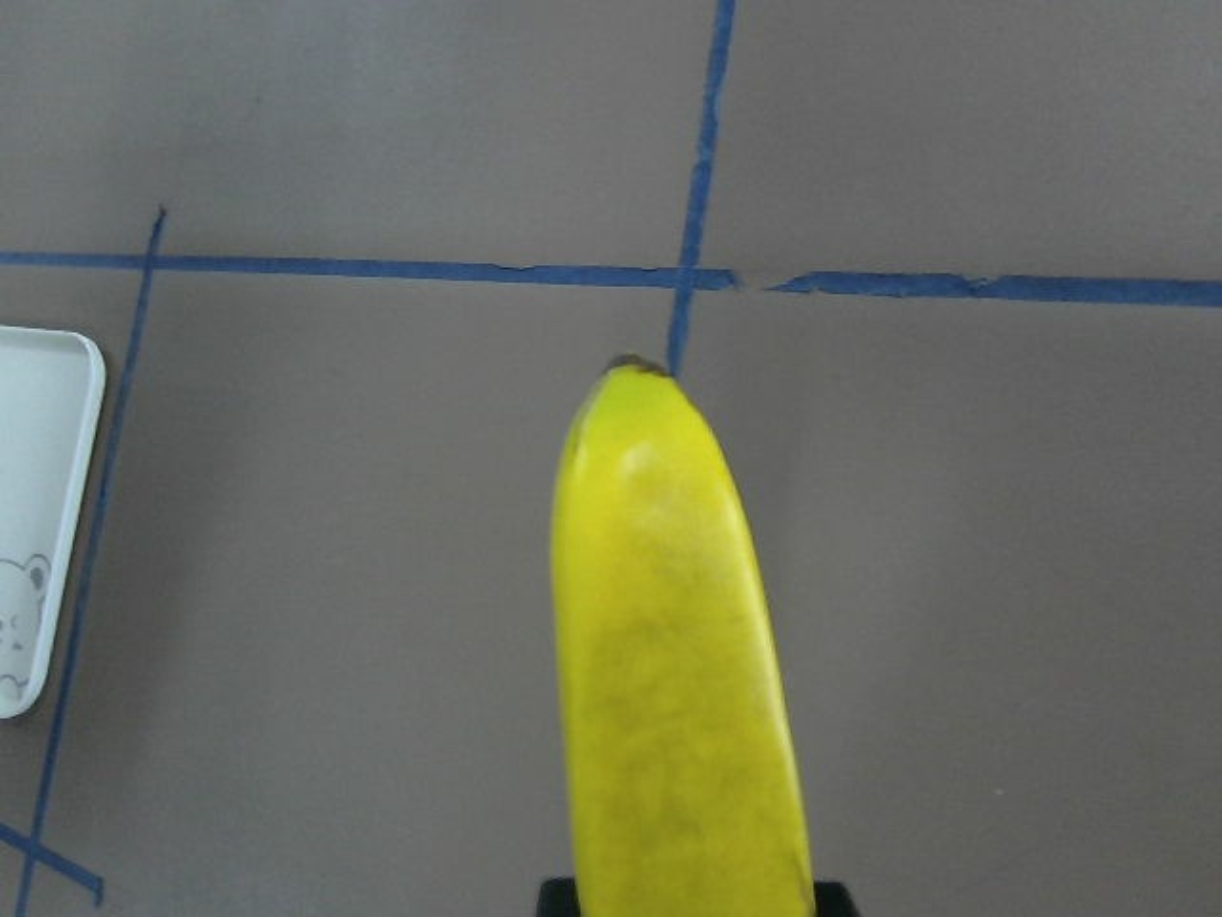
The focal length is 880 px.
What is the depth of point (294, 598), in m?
0.510
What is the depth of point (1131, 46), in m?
0.351
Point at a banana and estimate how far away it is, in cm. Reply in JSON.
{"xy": [684, 793], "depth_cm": 13.1}
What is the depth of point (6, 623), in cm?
62.5
